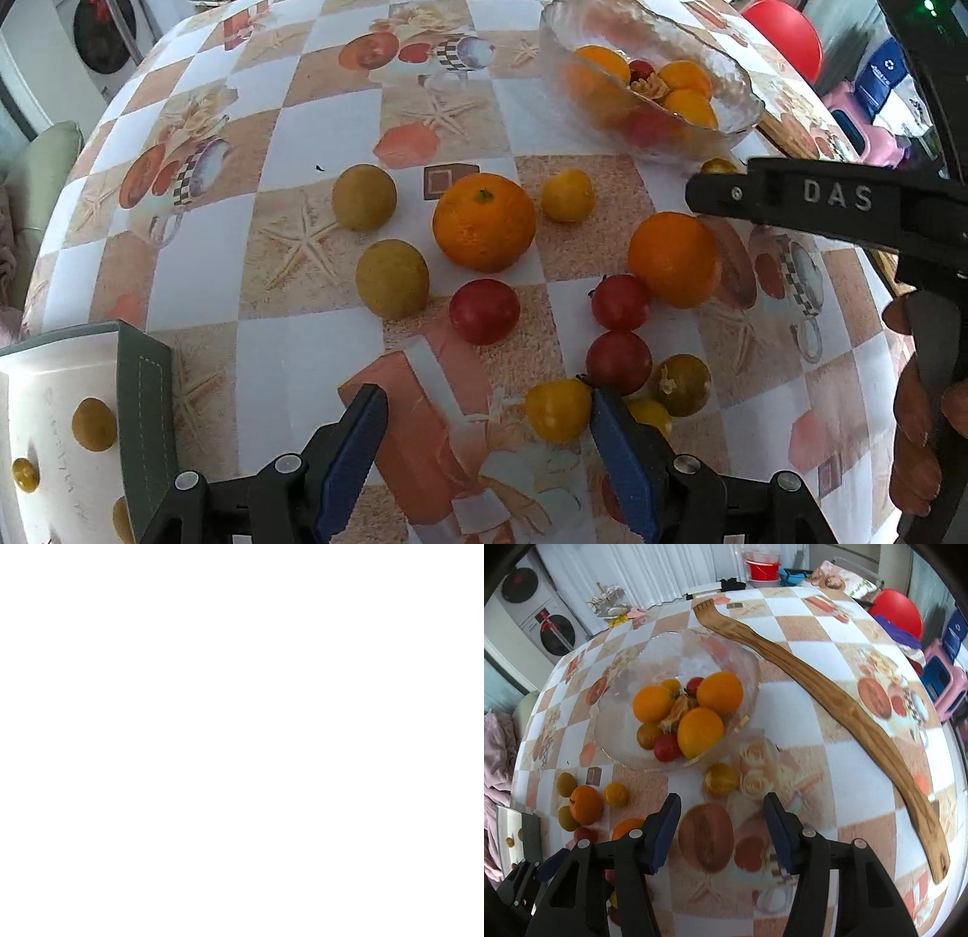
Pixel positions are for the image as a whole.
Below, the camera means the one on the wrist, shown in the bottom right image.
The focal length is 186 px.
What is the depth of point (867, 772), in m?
0.115
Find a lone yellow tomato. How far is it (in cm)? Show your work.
Location: (721, 779)
Endpoints: (704, 789), (735, 770)
Size in pixels = sqrt((735 - 704)**2 + (789 - 770)**2) = 36 px
True size ~ 2.4 cm
Distance from the camera = focal length * true size / size in pixels = 186 * 2.4 / 36 = 12.4 cm
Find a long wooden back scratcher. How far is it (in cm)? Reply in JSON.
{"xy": [841, 707], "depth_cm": 12.8}
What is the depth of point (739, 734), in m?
0.147
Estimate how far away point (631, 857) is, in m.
0.059
